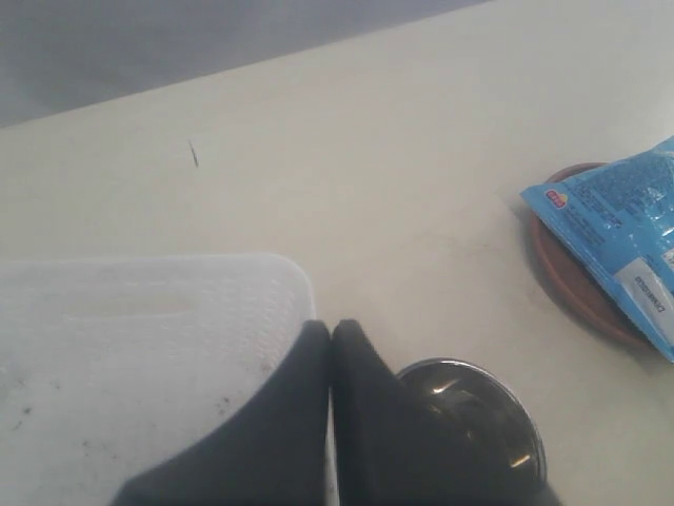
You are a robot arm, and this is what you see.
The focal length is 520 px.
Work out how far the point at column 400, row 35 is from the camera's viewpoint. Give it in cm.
47.1 centimetres from the camera.

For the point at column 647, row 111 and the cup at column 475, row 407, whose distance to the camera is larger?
The point at column 647, row 111 is farther.

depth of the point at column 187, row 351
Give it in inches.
It's about 10.4 inches away.

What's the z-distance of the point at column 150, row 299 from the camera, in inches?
I'd estimate 8.7 inches.

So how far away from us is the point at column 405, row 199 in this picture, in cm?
It's roughly 35.9 centimetres from the lens.

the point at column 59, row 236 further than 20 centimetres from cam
Yes.

